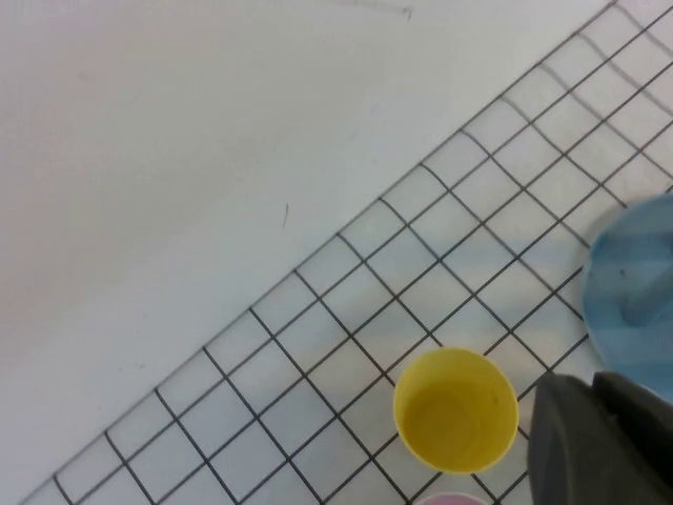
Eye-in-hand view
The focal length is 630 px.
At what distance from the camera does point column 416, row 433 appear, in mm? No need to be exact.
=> Close to 500 mm.
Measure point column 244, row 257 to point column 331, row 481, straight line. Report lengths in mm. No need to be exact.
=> 186 mm or so.
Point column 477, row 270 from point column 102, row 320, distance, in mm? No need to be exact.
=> Approximately 313 mm.
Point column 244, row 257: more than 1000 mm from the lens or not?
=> No
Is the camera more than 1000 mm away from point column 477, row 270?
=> No
